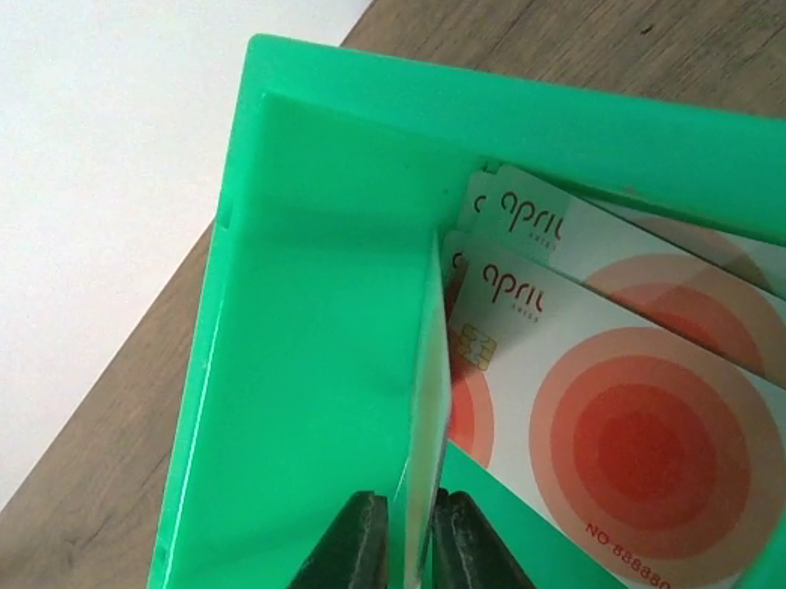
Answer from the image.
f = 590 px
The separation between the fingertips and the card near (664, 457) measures 2.3 in.
